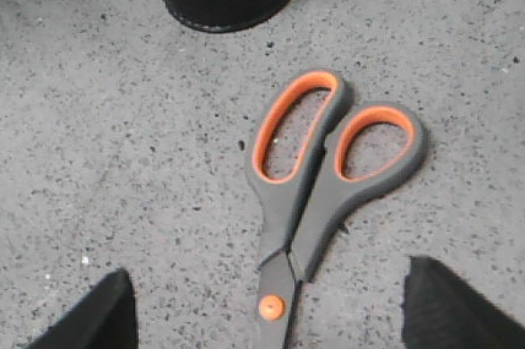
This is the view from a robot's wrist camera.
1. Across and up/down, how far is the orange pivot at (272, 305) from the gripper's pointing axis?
The gripper should go 0.001 meters to the right and 0.072 meters down.
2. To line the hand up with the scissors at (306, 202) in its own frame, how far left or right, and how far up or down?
To line the gripper up with the scissors at (306, 202) in its own frame, it should move 0.016 meters to the right and 0.045 meters down.
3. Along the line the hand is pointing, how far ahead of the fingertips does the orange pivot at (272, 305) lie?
Still 0.102 meters.
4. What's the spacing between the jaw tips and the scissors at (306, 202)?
The scissors at (306, 202) are 0.147 meters away.
